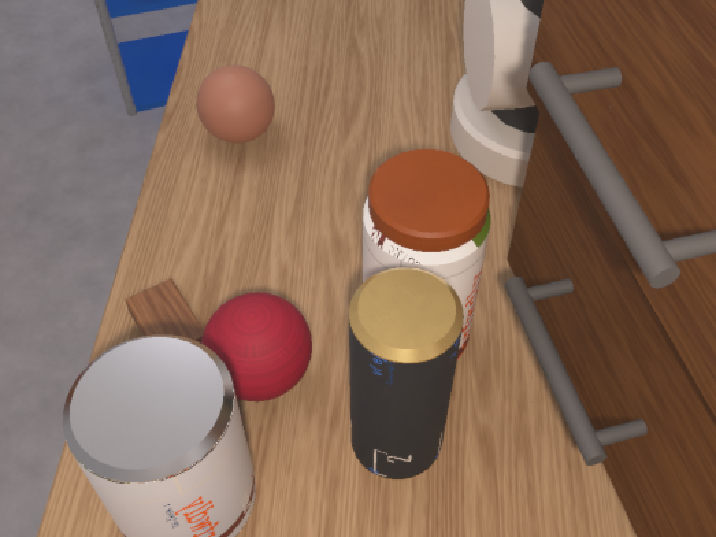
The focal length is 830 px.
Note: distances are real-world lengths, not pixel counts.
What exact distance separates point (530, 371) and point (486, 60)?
0.682ft

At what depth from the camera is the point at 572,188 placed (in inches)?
16.63

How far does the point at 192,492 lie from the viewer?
379 millimetres

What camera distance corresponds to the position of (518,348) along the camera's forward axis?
20.50 inches

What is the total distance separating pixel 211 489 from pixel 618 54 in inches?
10.38

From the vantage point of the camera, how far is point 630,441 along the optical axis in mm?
415

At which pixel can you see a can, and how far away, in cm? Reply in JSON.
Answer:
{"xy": [401, 369], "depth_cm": 36.9}

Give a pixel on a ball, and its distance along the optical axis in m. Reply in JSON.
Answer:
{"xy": [260, 344], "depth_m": 0.455}

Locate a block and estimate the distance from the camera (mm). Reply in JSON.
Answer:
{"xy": [163, 313], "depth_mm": 519}

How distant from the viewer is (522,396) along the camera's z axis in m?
0.499

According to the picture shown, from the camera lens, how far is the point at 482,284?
55.2cm

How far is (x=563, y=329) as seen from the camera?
0.474 m

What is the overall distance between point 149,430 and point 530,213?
0.820ft

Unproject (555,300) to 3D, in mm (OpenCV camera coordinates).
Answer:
(116, 19, 478)

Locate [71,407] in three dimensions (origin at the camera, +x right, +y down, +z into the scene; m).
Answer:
(-0.125, 0.061, 0.375)

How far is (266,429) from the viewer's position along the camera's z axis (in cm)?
48.8
